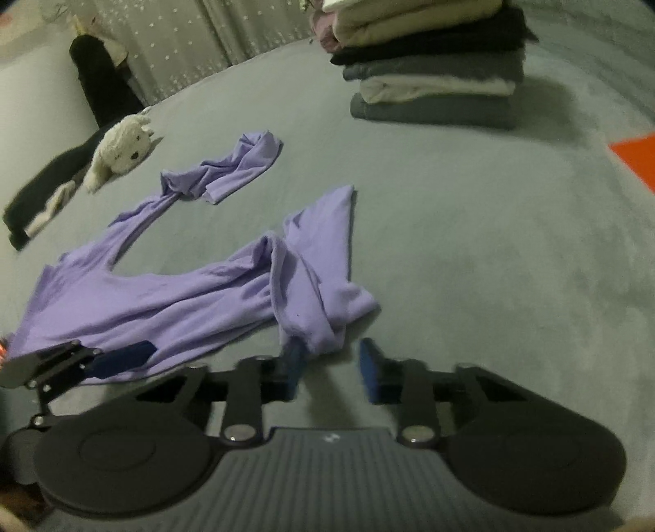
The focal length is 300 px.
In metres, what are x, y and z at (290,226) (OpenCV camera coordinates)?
(-0.032, -0.036, 0.242)

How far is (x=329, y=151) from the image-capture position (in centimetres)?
31.6

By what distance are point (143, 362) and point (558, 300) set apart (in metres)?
0.282

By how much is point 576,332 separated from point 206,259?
283 millimetres

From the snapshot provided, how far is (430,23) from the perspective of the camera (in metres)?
0.218

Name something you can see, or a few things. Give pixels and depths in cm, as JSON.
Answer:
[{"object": "lavender shirt", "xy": [163, 295], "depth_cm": 23.1}, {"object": "bed", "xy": [491, 254], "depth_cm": 17.5}]

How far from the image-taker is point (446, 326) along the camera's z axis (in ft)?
0.511

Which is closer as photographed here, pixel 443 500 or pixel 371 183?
pixel 443 500

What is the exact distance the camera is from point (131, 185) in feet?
1.601

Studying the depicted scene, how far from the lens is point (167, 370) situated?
0.191 m

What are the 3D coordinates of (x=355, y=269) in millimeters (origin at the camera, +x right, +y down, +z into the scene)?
(17, -1, 200)

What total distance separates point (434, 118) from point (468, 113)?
0.039 metres

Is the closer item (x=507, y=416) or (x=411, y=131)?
(x=507, y=416)

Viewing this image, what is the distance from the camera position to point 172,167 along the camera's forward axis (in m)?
0.460

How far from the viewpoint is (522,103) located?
0.283 meters

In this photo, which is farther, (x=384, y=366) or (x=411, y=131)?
(x=411, y=131)

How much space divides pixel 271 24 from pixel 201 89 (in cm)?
136.2

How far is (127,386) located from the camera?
19.0 cm
